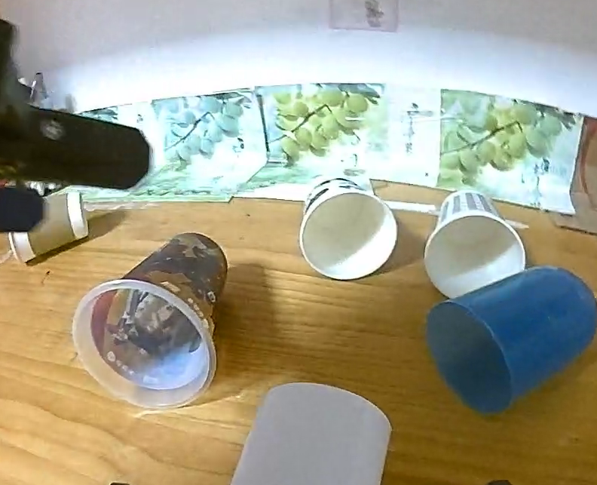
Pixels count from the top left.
Find a blue cup. Give the pixel, then the depth in inches.
(512, 350), 8.4 inches
